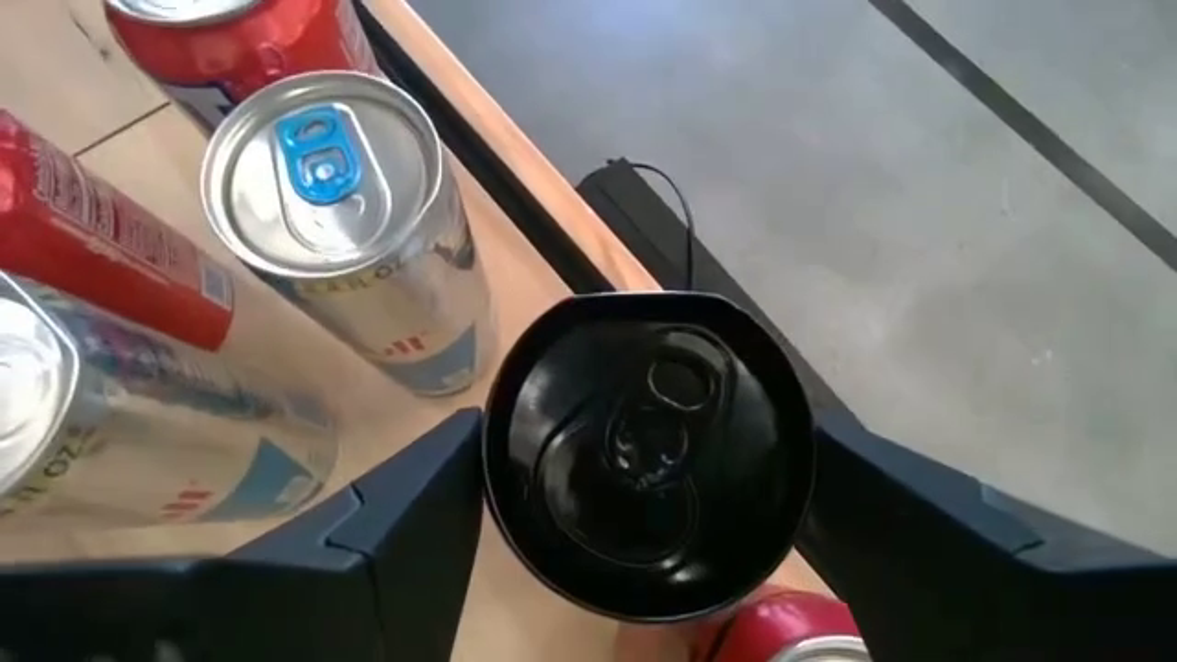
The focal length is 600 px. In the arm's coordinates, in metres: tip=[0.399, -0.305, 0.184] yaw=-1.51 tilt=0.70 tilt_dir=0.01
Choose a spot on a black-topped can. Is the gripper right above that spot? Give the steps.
Black-topped can: pixel (648, 453)
Going straight down, the gripper lands at: (659, 437)
Gap right in the image ≈ -0.003 m
Gap up in the image ≈ -0.005 m
Image right, in the arm's axes = (cos(yaw), sin(yaw)) = (cos(-1.51), sin(-1.51)) = (0.061, -0.998)
Image up, in the arm's axes = (-sin(yaw), cos(yaw)) = (0.998, 0.061)
Move = gap right × image right + gap up × image up = -0.003 × (0.061, -0.998) + (-0.005) × (0.998, 0.061) = (-0.005, 0.003) m
New position = tip + move = (0.399, -0.305) + (-0.005, 0.003) = (0.394, -0.302) m
Length of the move = √((-0.005)² + 0.003²) = 0.006 m
Lined up (within 0.02 m)? 0.006 < 0.02, so yes
